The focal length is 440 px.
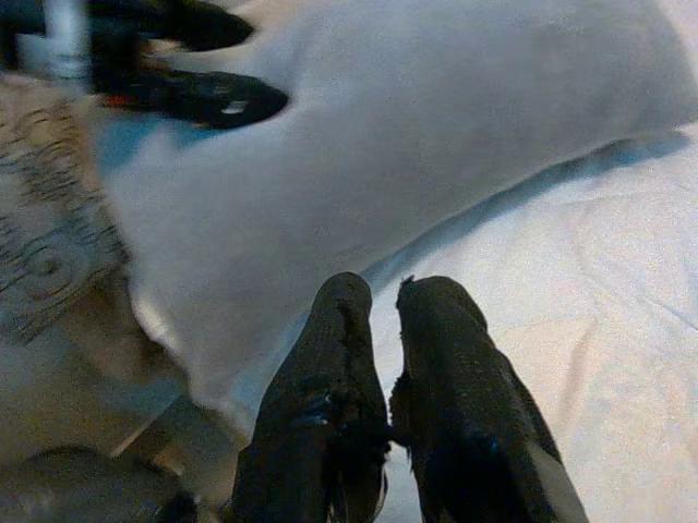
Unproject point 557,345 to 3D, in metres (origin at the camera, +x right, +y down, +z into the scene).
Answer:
(0.122, 0.051, 0.253)

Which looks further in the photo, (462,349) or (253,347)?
(253,347)

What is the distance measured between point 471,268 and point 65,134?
307mm

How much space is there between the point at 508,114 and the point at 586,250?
0.344 feet

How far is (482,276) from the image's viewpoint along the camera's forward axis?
11.42 inches

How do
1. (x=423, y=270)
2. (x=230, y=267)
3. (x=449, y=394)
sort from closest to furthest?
1. (x=449, y=394)
2. (x=230, y=267)
3. (x=423, y=270)

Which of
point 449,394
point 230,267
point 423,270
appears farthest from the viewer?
point 423,270

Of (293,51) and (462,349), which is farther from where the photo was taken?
(293,51)

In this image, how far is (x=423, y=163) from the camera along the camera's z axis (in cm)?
25.6

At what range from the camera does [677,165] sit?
33.0 cm

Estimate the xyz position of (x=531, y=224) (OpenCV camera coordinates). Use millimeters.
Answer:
(130, -23, 310)

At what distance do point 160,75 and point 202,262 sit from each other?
100 millimetres

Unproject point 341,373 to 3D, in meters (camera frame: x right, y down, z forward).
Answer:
(-0.001, 0.017, 0.064)

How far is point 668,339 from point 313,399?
0.867 ft

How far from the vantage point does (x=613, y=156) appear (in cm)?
34.4

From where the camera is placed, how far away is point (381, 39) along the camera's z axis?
244 mm

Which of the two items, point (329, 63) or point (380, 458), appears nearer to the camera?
point (380, 458)

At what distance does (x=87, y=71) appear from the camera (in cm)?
21.8

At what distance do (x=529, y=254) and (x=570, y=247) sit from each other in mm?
28

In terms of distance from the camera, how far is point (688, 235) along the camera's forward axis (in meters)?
0.29

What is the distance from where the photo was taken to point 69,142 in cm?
32.8

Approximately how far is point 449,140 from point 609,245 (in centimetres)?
13.4

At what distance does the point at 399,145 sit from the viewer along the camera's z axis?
0.815ft
